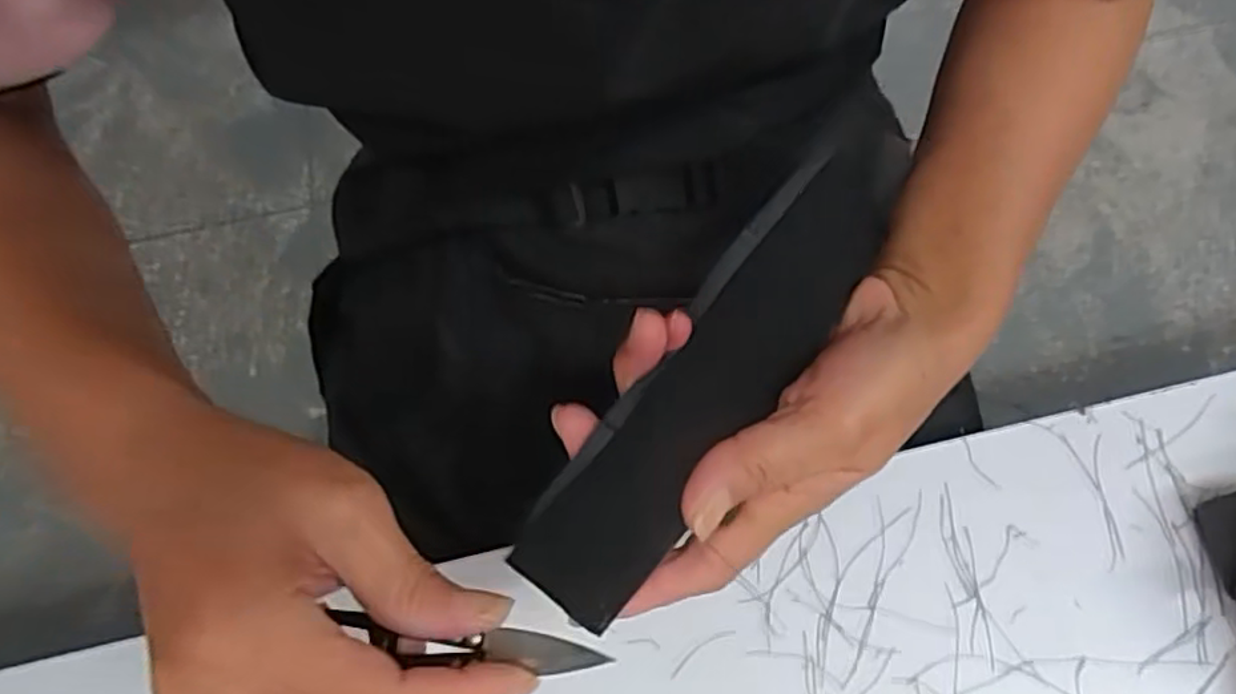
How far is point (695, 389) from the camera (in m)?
0.26
